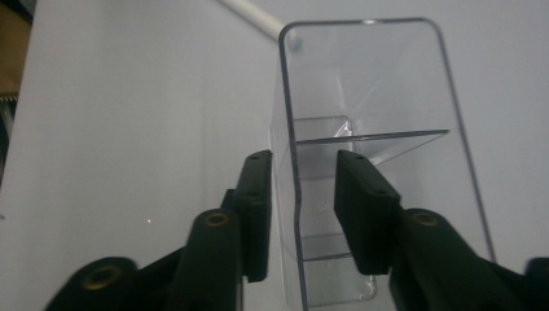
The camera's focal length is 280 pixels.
### Tell me: point (301, 33) or point (275, 279), which is nearer the camera?
Point (275, 279).

### Tell me: point (95, 105) or point (452, 29), which is nearer the camera?
Point (95, 105).

### Tell me: point (483, 117) or point (130, 184), which is nearer the camera?
Point (130, 184).

